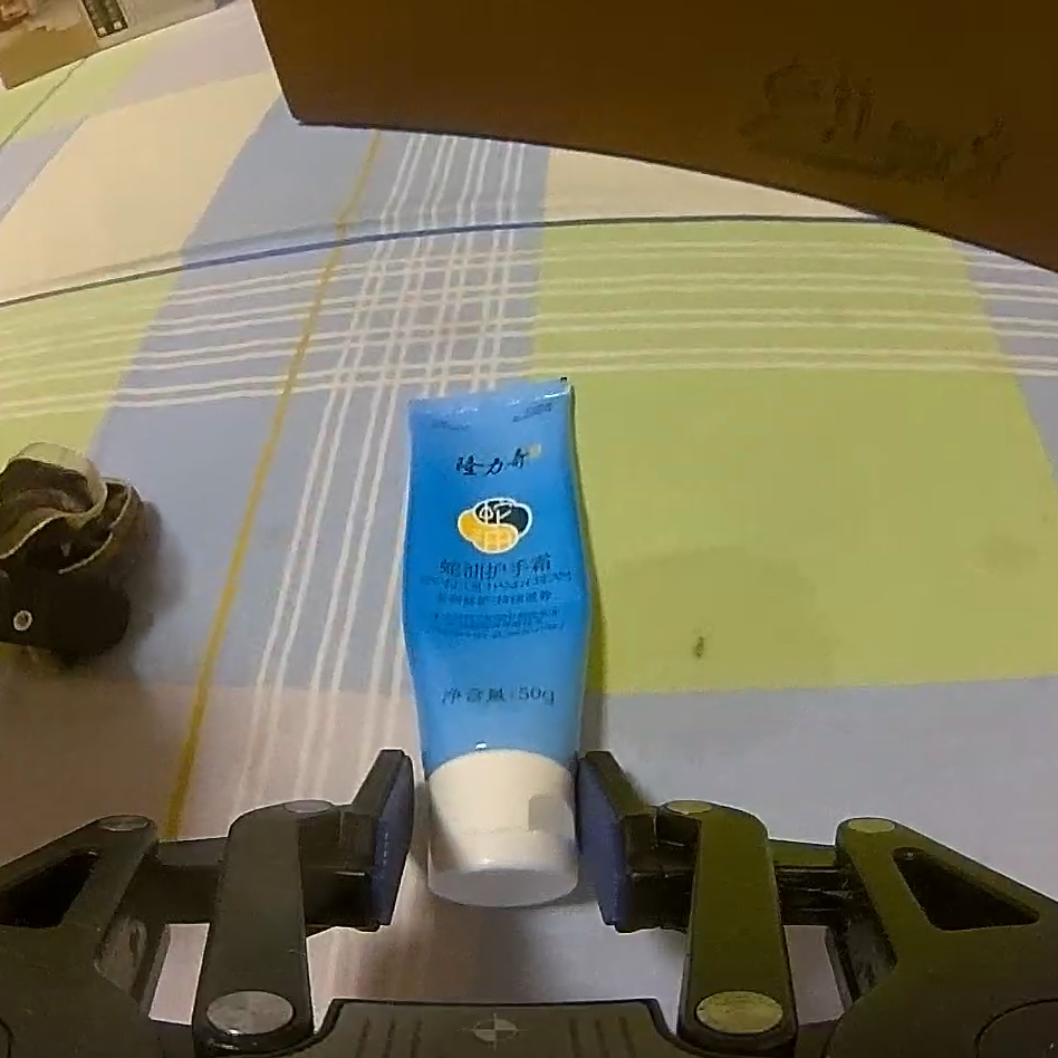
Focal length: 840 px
- What does the blue hand cream tube measure across?
- Roughly 3.5 cm.
